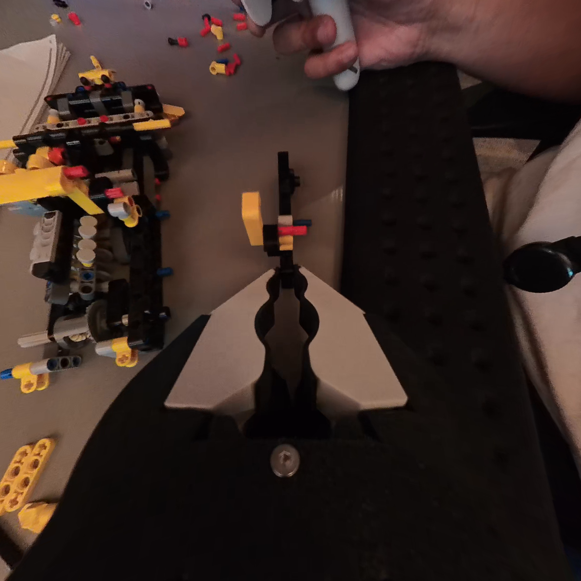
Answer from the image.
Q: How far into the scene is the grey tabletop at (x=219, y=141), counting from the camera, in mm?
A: From where the picture was taken, the grey tabletop at (x=219, y=141) is about 218 mm away.
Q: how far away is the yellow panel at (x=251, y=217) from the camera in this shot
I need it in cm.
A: Relative to the camera, the yellow panel at (x=251, y=217) sits at a depth of 11.3 cm.
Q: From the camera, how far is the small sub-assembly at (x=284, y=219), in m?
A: The depth of the small sub-assembly at (x=284, y=219) is 0.136 m.
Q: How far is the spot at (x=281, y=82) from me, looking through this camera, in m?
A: In this image, the depth of the spot at (x=281, y=82) is roughly 0.249 m.
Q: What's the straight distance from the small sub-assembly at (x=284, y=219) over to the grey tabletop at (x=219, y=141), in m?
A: The vector from the small sub-assembly at (x=284, y=219) to the grey tabletop at (x=219, y=141) has a length of 0.138 m.
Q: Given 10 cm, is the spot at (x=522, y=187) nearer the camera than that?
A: No
